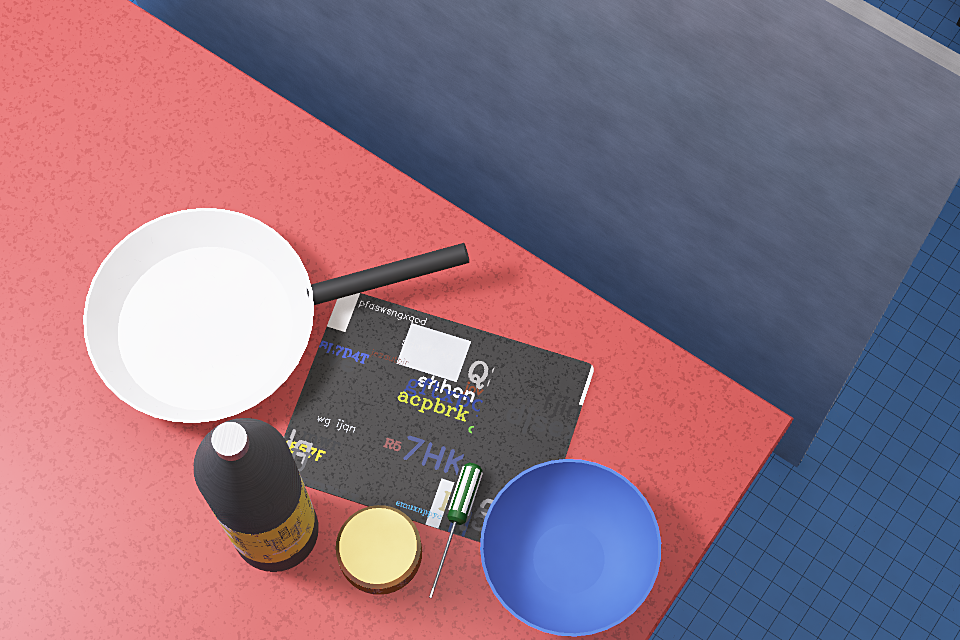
From where the picture was taken, the bowl @ (570, 547) is about 173 cm away.
The camera is separated from the bottle @ (257, 493) by 150 cm.
The range from the camera to the pan @ (214, 312) is 183 cm.
The bottle @ (257, 493) and the pan @ (214, 312) are 37 cm apart.
Looking through the camera, the can @ (379, 549) is about 170 cm away.
